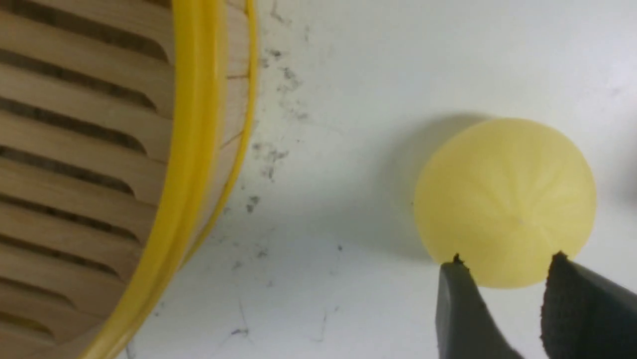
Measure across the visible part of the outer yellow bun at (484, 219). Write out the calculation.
Physical span ≈ 5.6 cm
Endpoints: (434, 259), (576, 147)
Span in pixels = sqrt((576 - 434)^2 + (259 - 147)^2) = 181 px
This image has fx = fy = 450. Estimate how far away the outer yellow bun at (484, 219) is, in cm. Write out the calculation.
Depth = focal length * physical span / span in pixels = 450 * 5.6 / 181 = 13.9 cm
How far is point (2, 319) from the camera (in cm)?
14.7
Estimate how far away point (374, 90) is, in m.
0.16
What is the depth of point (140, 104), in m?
0.14
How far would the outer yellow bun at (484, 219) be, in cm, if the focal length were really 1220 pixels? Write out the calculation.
Depth = focal length * physical span / span in pixels = 1220 * 5.6 / 181 = 37.7 cm
